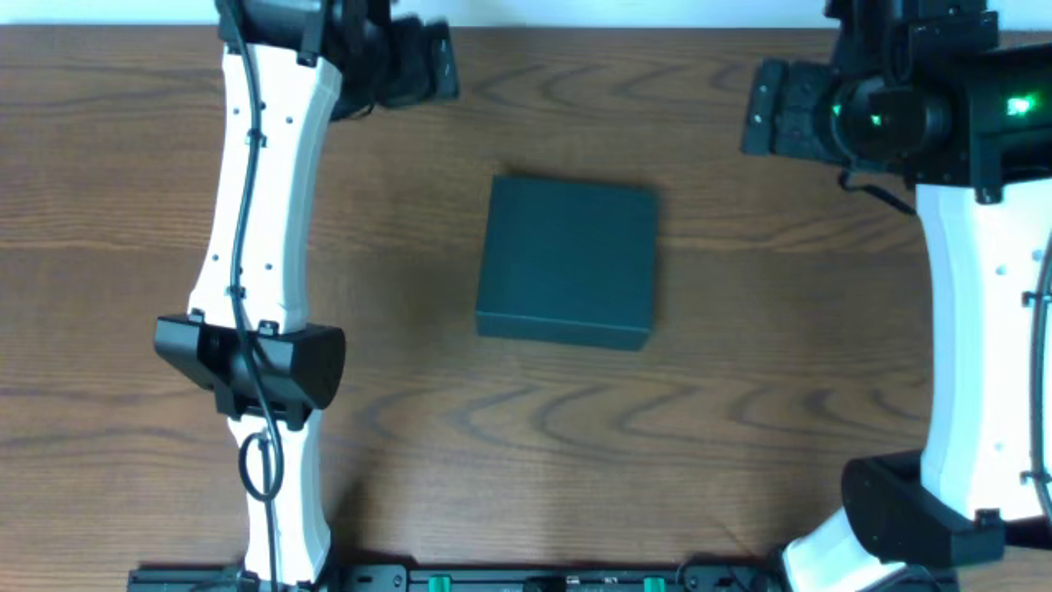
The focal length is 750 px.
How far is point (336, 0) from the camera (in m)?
0.47
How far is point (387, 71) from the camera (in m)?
0.62
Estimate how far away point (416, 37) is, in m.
0.64
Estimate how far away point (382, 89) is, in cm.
63.2
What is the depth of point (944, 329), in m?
0.41
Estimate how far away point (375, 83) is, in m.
0.61
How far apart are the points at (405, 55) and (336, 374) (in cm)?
27.5
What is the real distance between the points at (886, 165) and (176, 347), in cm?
50.1
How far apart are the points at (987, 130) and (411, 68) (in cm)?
44.0
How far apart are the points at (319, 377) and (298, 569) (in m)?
0.22
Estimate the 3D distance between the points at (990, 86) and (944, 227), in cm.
7.3
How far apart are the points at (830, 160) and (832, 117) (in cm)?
4.8
